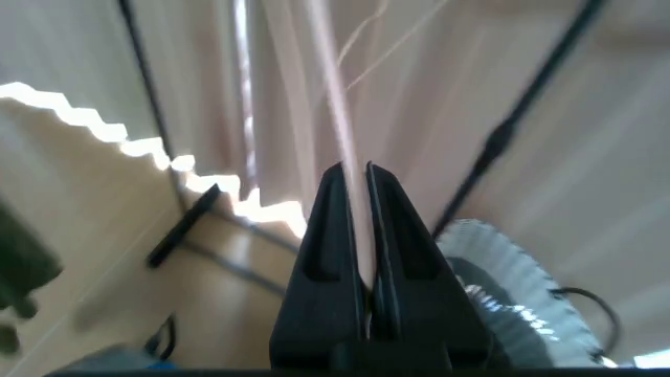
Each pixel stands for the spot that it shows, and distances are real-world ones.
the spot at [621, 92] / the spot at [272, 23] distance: 68.6cm
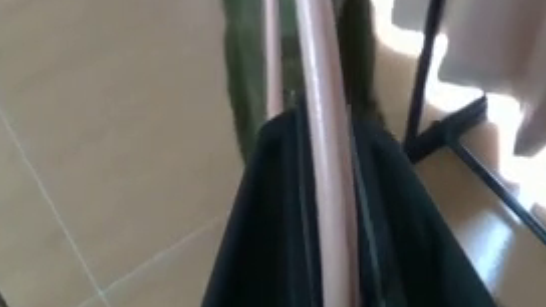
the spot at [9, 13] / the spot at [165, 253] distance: 75.2cm
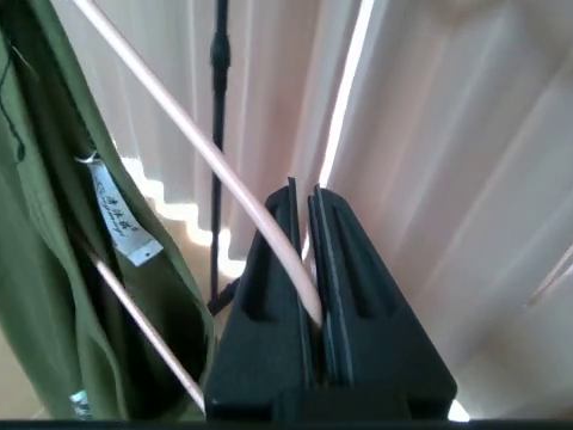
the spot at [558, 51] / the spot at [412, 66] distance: 17.9cm
